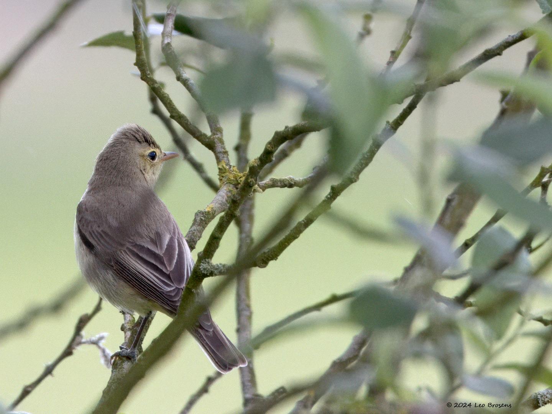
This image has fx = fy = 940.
- Checking: how far is the bare twig at column 247, row 272 from my camera right now (centimeters)? Return JSON.
- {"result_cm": 38}
- Which is closer to where the photo was taken from, the bird at column 140, row 243 or the surface at column 482, row 11? Return JSON.
- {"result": "surface at column 482, row 11"}
- farther from camera: the surface at column 325, row 42 or the surface at column 155, row 268? Return JSON.
- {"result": "surface at column 155, row 268"}
